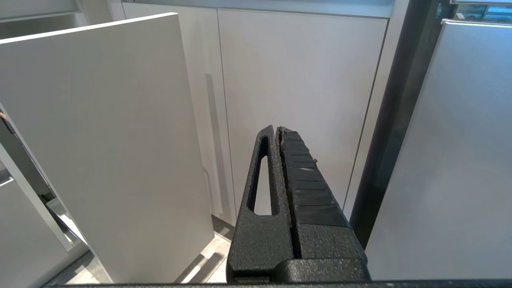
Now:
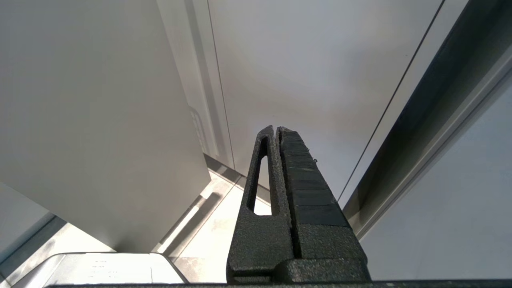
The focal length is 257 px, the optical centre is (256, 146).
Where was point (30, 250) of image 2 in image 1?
out of view
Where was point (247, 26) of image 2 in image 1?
[252, 100]
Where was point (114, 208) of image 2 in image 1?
[130, 247]
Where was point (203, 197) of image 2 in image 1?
[205, 257]
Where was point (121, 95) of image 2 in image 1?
[156, 145]
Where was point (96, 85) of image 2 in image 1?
[141, 136]
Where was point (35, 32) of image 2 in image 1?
[115, 97]
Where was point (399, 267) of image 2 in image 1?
out of view
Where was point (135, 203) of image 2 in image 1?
[147, 246]
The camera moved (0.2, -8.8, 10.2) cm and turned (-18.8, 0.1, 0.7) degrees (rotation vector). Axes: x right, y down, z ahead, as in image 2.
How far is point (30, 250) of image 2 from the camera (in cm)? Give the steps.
Same point in image 1: out of view, so can't triangulate
Depth: about 76.1 cm
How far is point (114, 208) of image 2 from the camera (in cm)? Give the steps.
Same point in image 1: (130, 247)
Lens distortion: small
Corrected for the turn = (130, 247) rotated by (18.8, -0.1, -0.7) degrees = (139, 159)
Shift in y = 159 - 208 = -49 px
Pixels from centre = 159 - 146 = 13 px
Depth = (focal length * move down - pixels from centre * move ahead) / shift = (257 * (-8.8) - 13 * 10.2) / (-49) = (-2261.6 - 132.6) / (-49) = -2394.2 / (-49) = 48.9 cm
